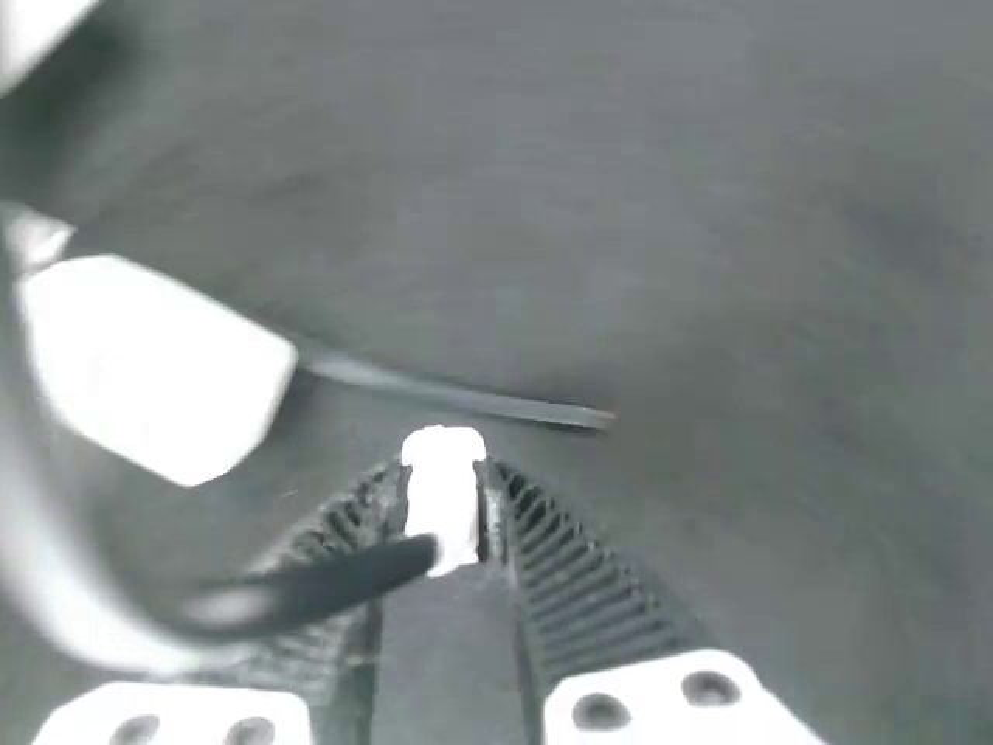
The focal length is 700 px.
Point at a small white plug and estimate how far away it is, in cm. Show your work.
Location: (441, 458)
Opposite edges: (407, 501), (478, 501)
Size in pixels = 478 - 407 = 71 px
True size ≈ 1.2 cm
Distance from the camera = focal length · true size / size in pixels = 700 · 1.2 / 71 = 11.8 cm
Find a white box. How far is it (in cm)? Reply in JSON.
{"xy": [146, 365], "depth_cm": 14.2}
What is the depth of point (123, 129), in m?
0.160
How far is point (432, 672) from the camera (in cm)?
17.5
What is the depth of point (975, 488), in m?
0.188
